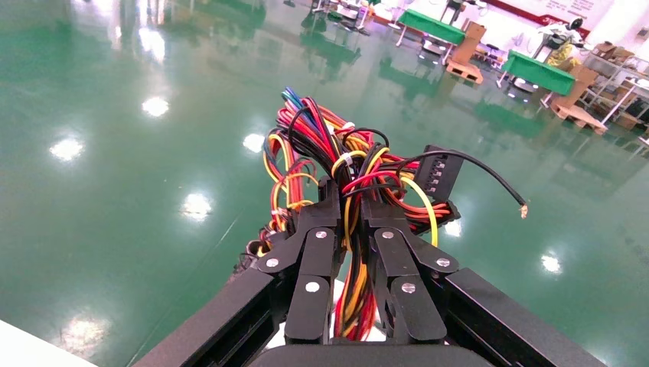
Input: How far is the spot at pixel 229,63 from me, looking through this camera?
Output: 2.92 meters
Input: Which is farther away in this picture, the spot at pixel 422,21 or the spot at pixel 76,65?
Output: the spot at pixel 422,21
Input: i need the depth for the spot at pixel 83,104
Output: 1.92 meters
Input: What's the length of the vector from the spot at pixel 49,101 to the spot at pixel 221,121?
Output: 0.92 meters
Input: What's the as-the-crow-flies distance from the spot at pixel 66,59 to the spot at pixel 76,65?
Output: 0.11 meters
